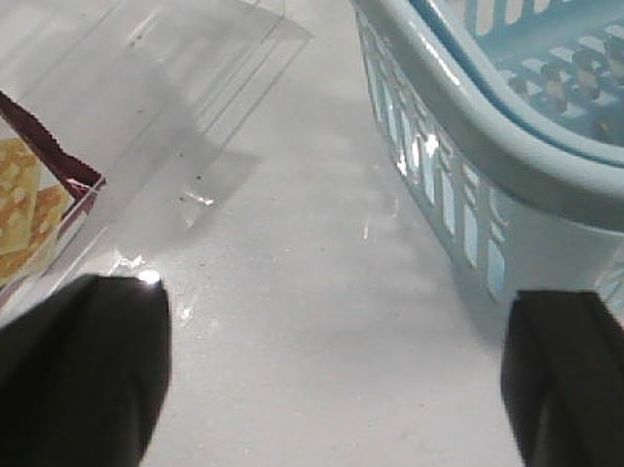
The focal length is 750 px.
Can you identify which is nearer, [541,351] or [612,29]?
[541,351]

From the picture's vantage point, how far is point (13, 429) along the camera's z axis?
0.08 meters

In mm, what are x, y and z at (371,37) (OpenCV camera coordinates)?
(26, -87, 325)

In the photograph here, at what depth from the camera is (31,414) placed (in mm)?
86

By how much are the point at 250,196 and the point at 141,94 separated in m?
0.10

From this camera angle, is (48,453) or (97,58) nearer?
(48,453)

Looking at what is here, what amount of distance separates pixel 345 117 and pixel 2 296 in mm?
203

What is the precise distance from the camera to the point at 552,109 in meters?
0.41

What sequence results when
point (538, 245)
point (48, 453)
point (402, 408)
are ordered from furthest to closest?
point (402, 408), point (538, 245), point (48, 453)

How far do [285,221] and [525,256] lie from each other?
0.510 ft

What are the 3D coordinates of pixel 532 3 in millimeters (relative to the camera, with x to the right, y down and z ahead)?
(128, -133, 423)

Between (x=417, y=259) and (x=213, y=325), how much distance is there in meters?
0.11

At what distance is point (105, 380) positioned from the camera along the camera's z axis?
3.60 inches

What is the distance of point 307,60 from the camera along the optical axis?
1.509 ft

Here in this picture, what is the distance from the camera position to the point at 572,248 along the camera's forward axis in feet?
0.83

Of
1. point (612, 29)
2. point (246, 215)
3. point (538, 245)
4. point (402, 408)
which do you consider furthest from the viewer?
point (612, 29)

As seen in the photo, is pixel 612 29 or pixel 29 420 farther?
pixel 612 29

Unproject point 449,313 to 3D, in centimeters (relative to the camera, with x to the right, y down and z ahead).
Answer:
(6.7, 3.8, 36.8)

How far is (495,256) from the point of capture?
1.001ft

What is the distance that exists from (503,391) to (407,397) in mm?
243

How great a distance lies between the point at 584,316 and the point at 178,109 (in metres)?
0.38

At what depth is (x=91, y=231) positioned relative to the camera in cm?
40.6

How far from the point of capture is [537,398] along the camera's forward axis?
9.6 cm
